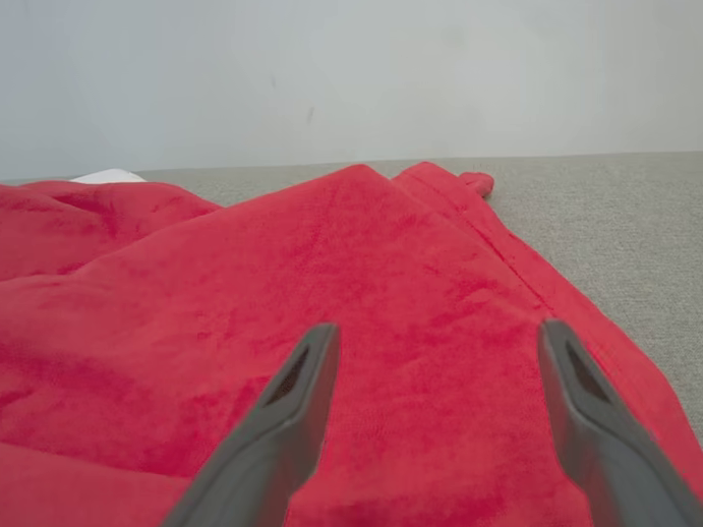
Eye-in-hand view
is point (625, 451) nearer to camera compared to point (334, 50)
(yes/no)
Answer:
yes
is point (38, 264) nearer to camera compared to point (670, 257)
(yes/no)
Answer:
no
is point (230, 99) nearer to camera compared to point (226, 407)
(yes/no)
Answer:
no
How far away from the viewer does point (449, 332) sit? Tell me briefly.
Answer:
Point (449, 332) sits 19.8 cm from the camera.
